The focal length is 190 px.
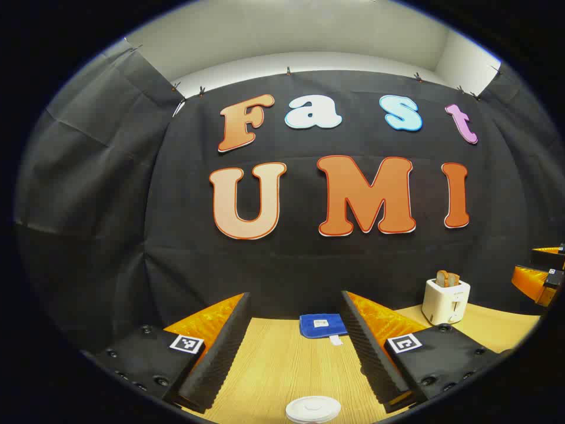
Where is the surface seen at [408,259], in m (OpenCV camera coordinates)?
(0.449, 0.195, 0.544)

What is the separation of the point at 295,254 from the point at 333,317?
0.320m

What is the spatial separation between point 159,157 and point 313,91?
0.814m

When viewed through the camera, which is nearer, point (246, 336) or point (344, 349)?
point (344, 349)

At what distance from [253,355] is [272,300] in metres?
0.282

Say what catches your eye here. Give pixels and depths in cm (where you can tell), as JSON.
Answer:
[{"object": "folded blue cloth", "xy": [322, 324], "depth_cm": 55.4}, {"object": "wooden table", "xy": [282, 365]}, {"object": "white toaster", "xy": [446, 299]}]

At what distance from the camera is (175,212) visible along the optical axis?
70.9 cm

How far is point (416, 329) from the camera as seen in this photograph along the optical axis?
6.7 centimetres

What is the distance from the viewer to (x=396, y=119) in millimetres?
618

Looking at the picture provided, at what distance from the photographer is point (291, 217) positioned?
670mm

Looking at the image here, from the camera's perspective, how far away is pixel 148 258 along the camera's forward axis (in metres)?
0.649

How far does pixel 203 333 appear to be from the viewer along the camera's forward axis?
81 mm

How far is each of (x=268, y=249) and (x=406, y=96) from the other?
105.0cm

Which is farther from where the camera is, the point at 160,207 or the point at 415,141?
the point at 160,207

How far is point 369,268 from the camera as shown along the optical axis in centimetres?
59.4

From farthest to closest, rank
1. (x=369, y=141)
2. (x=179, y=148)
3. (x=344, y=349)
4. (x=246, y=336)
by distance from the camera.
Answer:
(x=179, y=148) > (x=369, y=141) > (x=246, y=336) > (x=344, y=349)

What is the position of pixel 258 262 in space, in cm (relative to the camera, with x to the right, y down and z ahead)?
(-9.0, 21.3, 67.1)

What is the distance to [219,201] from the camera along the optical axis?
707 millimetres
